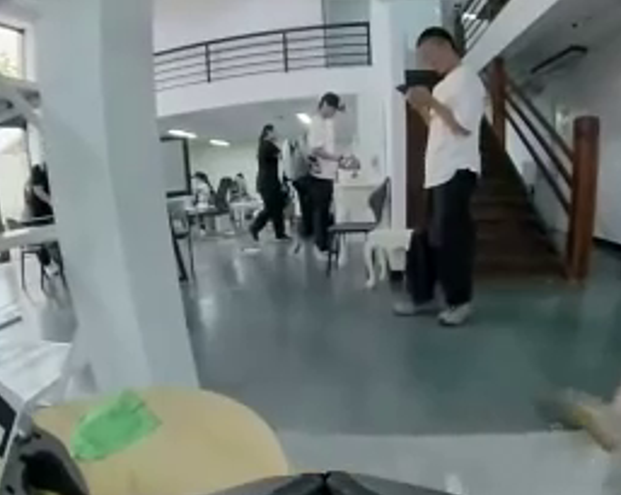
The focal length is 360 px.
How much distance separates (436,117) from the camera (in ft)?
5.84

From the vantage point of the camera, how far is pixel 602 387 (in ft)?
3.79

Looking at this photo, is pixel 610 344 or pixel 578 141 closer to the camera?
pixel 610 344

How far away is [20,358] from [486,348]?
6.445 feet

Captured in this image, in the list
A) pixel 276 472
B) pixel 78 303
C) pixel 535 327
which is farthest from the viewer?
pixel 535 327

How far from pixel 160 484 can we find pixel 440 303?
6.576ft

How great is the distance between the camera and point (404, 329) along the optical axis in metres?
1.94

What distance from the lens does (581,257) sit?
8.438 feet

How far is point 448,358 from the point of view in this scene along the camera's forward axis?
1.57m

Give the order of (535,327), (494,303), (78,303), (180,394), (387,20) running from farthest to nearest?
1. (387,20)
2. (494,303)
3. (535,327)
4. (78,303)
5. (180,394)

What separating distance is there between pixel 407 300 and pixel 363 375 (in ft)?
2.65

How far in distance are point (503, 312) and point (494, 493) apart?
52.76 inches

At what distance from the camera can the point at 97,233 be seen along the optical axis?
89.5 centimetres

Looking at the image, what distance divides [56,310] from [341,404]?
277.9 centimetres

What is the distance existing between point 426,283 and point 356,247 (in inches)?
73.69

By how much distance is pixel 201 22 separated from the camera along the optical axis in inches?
243.73

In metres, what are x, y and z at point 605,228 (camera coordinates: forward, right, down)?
(3.732, 3.599, -0.327)

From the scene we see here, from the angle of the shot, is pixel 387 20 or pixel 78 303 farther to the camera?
pixel 387 20

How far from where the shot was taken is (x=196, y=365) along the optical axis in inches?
67.15

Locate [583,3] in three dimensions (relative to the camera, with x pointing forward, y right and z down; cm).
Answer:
(255.9, 241.3, -231.2)

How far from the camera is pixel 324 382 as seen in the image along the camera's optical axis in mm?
1474

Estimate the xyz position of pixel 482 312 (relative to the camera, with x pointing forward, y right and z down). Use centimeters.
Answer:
(206.1, 104.5, 38.5)

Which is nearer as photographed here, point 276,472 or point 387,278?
point 276,472
